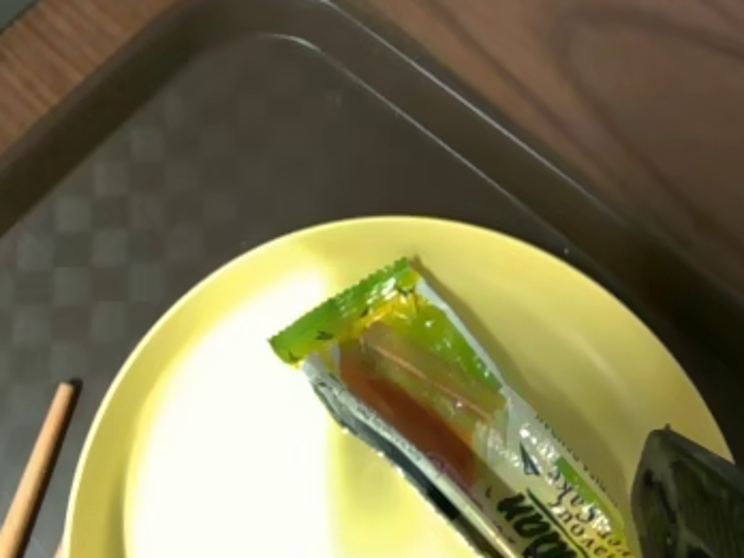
How far ahead of the fingertips is the wrapper @ <465, 415>, measured along the gripper's pointing direction? Roughly is fine.
Still 86 mm.

Measure the sideways offset of the wrapper @ <465, 415> from the jaws. Roughly is fine.
Roughly 50 mm to the right.

